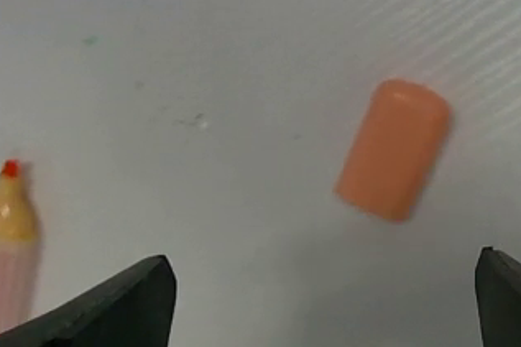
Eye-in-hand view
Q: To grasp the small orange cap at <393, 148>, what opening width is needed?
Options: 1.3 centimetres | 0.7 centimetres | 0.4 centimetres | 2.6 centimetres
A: 2.6 centimetres
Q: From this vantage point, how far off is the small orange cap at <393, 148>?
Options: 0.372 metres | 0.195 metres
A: 0.195 metres
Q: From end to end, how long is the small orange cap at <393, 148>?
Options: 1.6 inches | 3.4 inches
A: 1.6 inches
